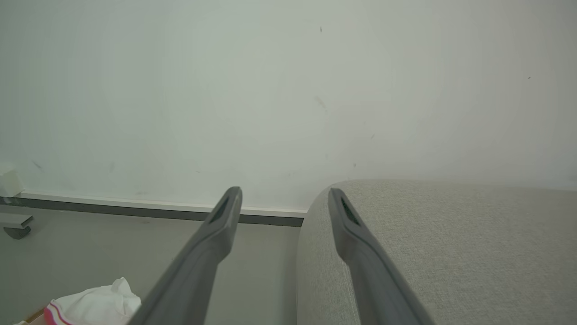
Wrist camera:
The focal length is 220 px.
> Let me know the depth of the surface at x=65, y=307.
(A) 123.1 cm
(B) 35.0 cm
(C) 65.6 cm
B
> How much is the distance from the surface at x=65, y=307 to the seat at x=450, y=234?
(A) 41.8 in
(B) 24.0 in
B
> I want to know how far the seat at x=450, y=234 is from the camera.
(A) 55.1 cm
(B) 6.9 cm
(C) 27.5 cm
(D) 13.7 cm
C
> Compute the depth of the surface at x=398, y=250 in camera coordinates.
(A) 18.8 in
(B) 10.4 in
B
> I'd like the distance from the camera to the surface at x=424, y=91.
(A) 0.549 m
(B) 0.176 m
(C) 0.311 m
A
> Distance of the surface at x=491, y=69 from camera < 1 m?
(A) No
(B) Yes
B
